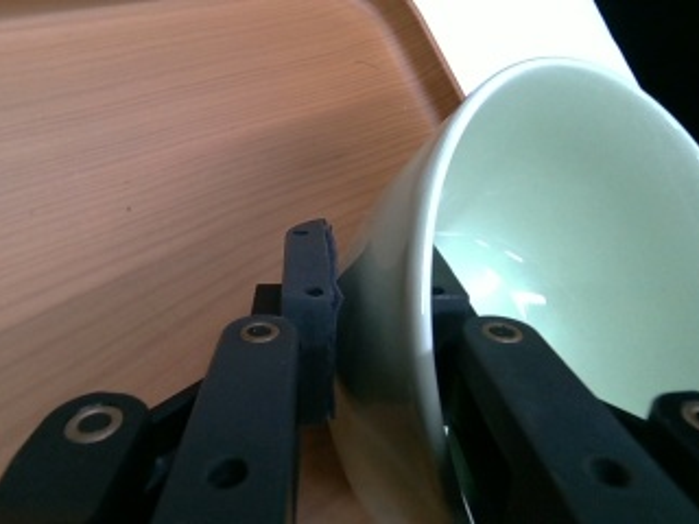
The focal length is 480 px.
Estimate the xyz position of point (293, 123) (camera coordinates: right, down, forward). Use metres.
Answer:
(-0.017, -0.041, 0.139)

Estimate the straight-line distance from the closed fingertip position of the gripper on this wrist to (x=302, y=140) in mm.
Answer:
50

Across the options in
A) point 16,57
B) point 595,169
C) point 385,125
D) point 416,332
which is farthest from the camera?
point 385,125

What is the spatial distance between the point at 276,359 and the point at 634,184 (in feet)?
0.35

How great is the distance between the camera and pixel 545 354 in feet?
0.22

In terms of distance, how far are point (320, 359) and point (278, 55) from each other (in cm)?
10.4

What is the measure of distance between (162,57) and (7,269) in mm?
66

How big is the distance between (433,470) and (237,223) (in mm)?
78

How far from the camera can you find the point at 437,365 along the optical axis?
0.254ft

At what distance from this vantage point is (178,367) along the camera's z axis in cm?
10.5

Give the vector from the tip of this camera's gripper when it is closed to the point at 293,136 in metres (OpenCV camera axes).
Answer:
(-0.020, -0.039, 0.026)

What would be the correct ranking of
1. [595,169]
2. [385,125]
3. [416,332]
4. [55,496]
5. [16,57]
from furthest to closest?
1. [385,125]
2. [595,169]
3. [16,57]
4. [416,332]
5. [55,496]

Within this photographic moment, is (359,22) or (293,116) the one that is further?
(359,22)

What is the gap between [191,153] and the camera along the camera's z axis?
0.389ft

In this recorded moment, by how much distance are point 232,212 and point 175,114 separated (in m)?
0.03

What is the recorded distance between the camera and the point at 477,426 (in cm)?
6.7

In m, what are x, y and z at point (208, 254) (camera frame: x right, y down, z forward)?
(-0.035, -0.002, 0.115)

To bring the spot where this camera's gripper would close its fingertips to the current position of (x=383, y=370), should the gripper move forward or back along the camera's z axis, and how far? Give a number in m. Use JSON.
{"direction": "back", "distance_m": 0.036}

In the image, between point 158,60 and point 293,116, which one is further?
point 293,116

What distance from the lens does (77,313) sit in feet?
0.31

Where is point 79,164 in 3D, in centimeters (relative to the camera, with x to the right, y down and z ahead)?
(-6.1, -2.2, 10.3)

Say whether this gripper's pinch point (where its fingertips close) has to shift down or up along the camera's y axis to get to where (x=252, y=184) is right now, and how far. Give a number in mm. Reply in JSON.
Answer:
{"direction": "up", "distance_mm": 23}

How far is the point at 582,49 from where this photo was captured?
26.1 cm

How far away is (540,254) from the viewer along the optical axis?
0.484ft

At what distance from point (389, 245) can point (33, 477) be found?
0.06m

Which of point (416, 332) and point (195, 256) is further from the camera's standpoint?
point (195, 256)

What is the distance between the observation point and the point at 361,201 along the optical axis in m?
0.15
